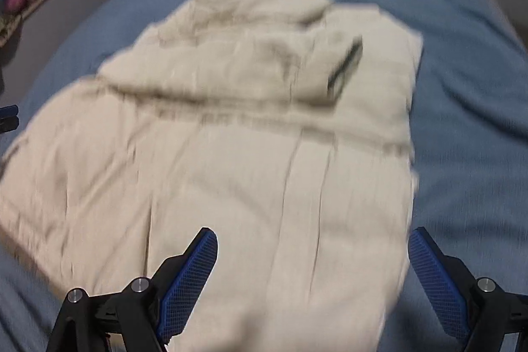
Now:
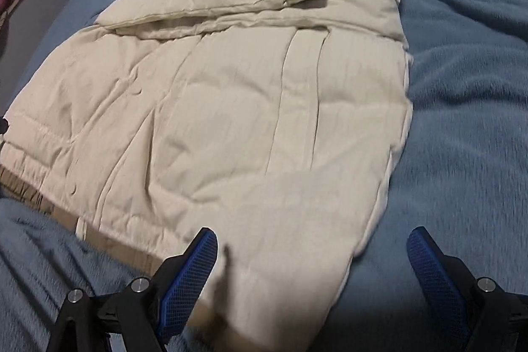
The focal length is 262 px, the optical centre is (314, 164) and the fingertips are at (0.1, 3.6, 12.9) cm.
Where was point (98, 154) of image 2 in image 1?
[94, 239]
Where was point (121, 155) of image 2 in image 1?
[118, 248]
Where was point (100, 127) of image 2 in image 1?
[97, 210]
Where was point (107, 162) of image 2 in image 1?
[104, 251]
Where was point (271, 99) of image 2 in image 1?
[272, 224]
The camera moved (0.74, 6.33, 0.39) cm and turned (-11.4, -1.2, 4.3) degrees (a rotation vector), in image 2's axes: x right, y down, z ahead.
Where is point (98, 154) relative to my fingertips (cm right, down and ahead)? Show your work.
Match in image 1: (94, 239)
Lens distortion: too large to triangulate
Depth ~ 20.1 cm
Right of the camera ~ -22.3 cm
Down from the camera ~ -1.0 cm
From the fingertips = (right, down, depth) - fingertips = (-22.3, -1.0, 20.1) - (0.1, 3.6, 12.9) = (-22.4, -4.6, 7.2) cm
Would the fingertips close on that exact spot? no
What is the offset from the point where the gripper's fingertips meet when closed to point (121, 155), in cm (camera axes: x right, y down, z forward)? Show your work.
Match in image 1: (118, 248)
Lens distortion: too large to triangulate
Depth ~ 20.5 cm
Right of the camera ~ -18.9 cm
Down from the camera ~ -0.8 cm
From the fingertips = (right, down, depth) - fingertips = (-18.9, -0.8, 20.5) - (0.1, 3.6, 12.9) = (-19.0, -4.4, 7.6) cm
Would the fingertips close on that exact spot? no
